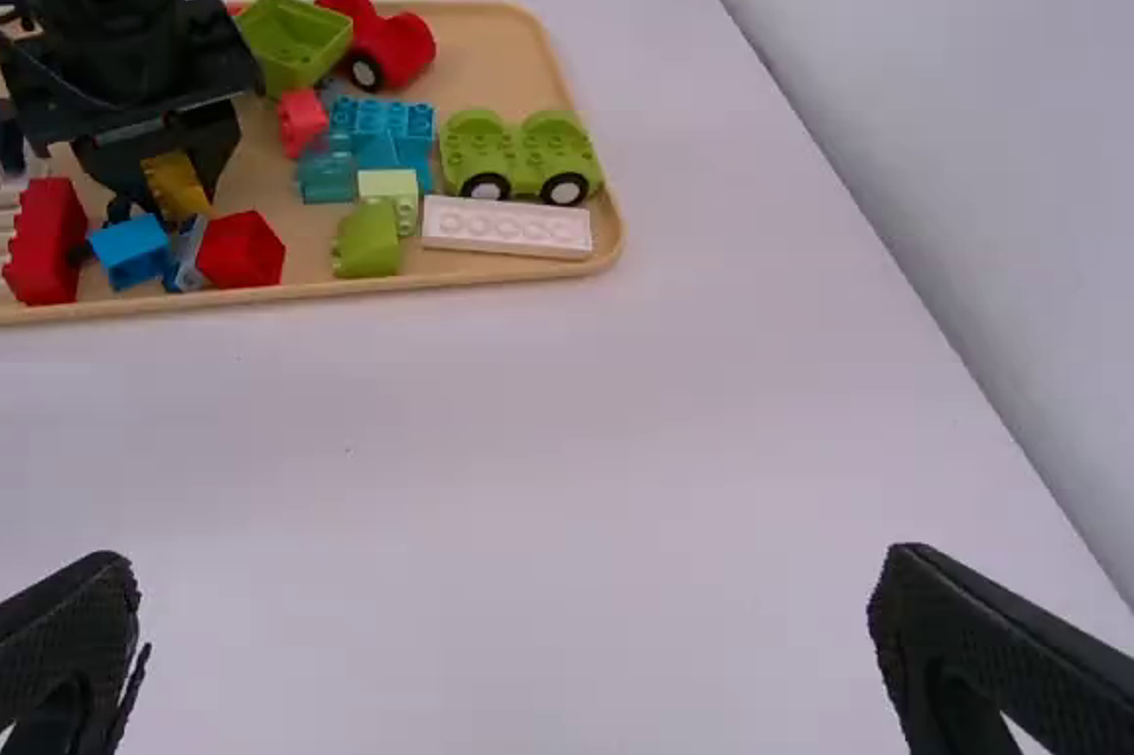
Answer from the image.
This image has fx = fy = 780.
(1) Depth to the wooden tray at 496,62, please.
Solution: 55 centimeters
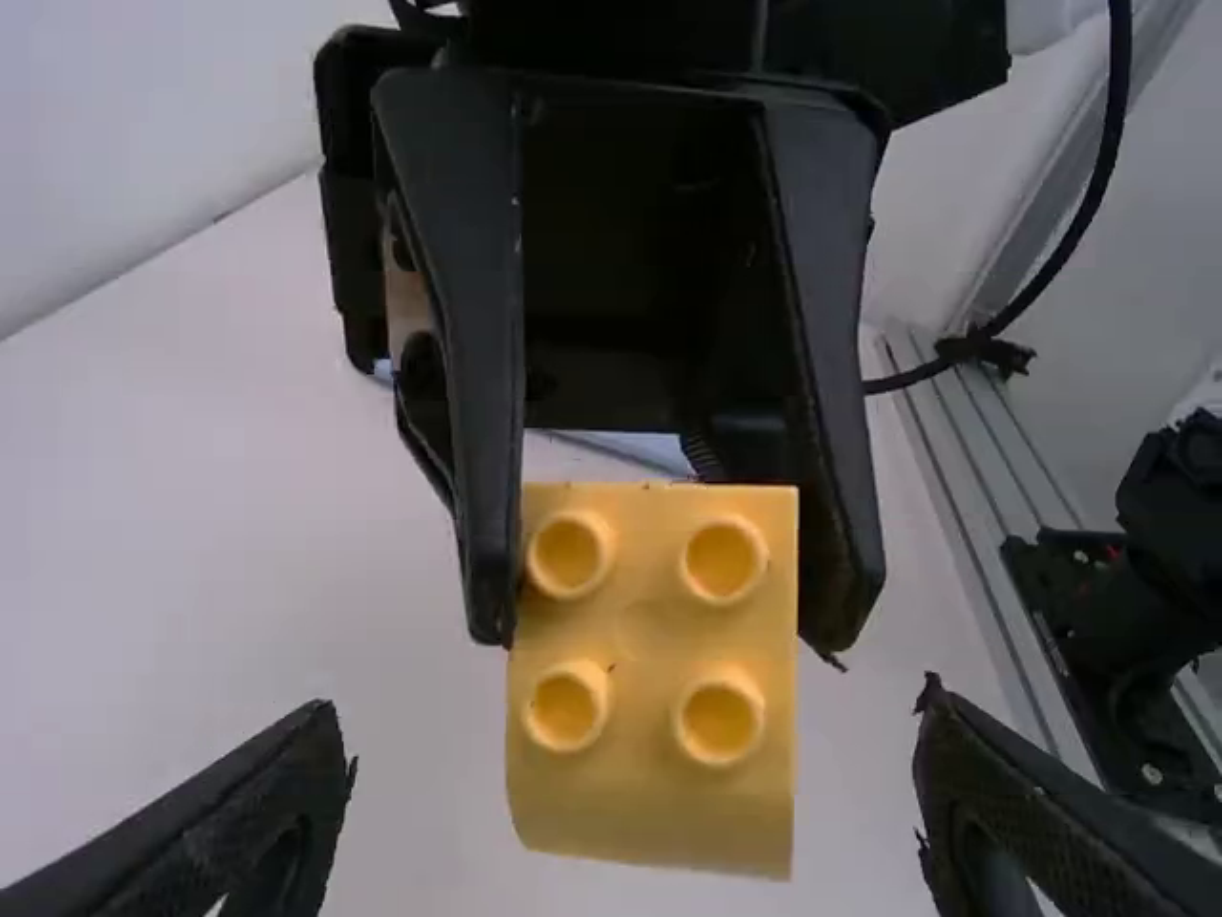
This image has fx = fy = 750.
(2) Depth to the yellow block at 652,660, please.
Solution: 8 centimeters
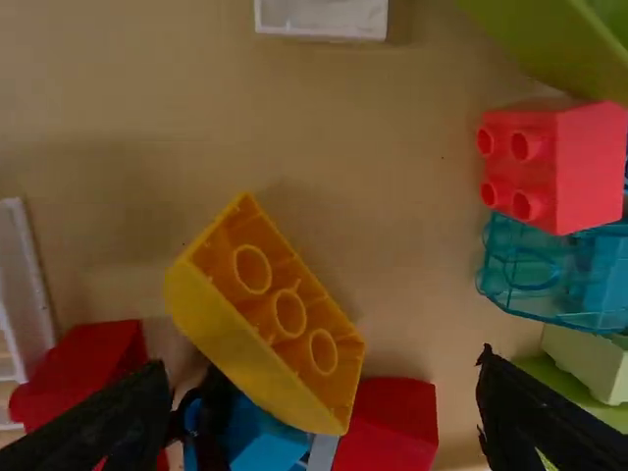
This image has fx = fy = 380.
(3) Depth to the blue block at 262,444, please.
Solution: 10 centimeters
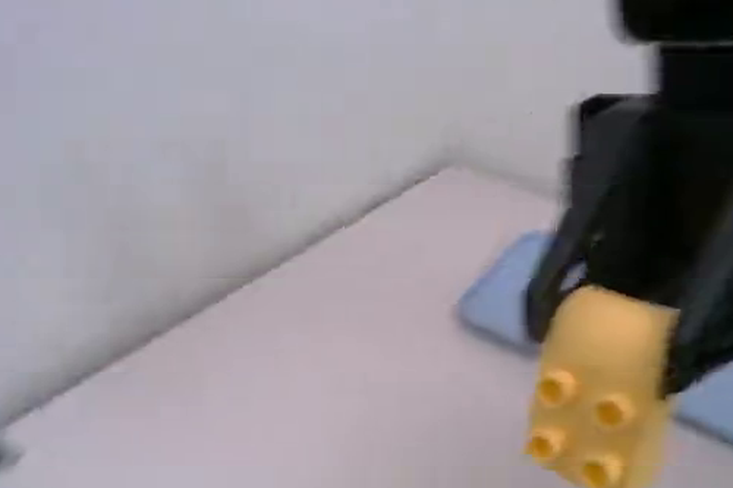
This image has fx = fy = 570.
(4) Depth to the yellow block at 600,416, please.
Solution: 13 centimeters
